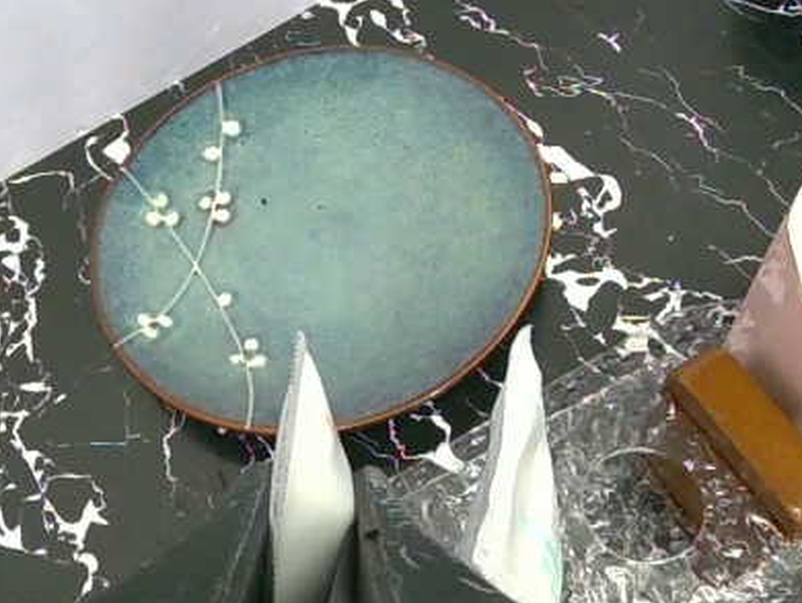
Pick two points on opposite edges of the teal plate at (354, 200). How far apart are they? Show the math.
True span ~ 20.9 cm
Edges: (92, 257), (549, 222)
Apparent span = sqrt((549 - 92)**2 + (257 - 222)**2) = 458 px
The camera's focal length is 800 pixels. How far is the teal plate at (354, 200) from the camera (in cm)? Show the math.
Distance = focal length * true span / apparent span = 800 * 20.9 / 458 = 36.5 cm
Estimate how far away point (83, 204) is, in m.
0.43
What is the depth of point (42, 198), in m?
0.44
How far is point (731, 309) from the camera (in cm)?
33.9
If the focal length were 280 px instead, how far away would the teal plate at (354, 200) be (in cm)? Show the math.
Distance = focal length * true span / apparent span = 280 * 20.9 / 458 = 12.8 cm
